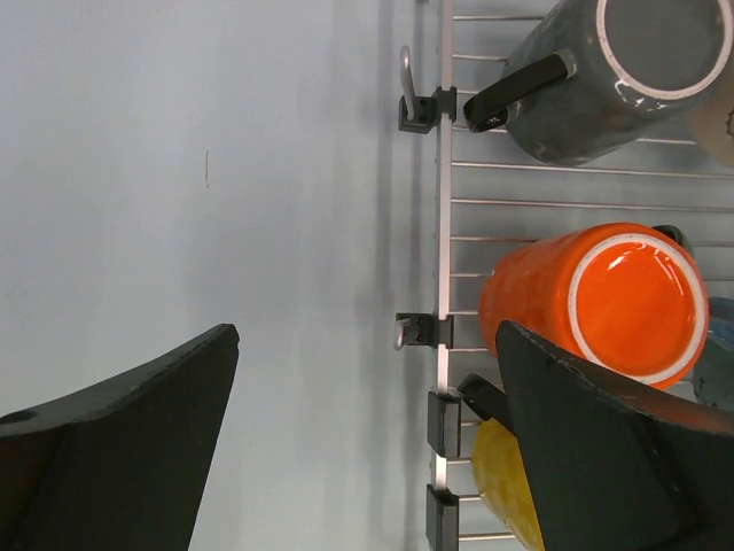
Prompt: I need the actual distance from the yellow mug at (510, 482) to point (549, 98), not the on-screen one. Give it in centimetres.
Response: 20.3

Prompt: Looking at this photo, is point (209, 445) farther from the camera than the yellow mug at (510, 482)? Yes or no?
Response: no

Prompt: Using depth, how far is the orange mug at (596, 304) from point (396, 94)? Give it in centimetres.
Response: 20.5

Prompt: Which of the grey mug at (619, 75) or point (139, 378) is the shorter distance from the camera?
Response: point (139, 378)

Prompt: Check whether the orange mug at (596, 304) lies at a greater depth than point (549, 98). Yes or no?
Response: no

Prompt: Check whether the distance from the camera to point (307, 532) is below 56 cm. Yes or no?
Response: yes

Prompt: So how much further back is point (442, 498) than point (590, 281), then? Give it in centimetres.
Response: 3.9

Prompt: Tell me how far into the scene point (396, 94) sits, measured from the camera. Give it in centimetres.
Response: 32.3

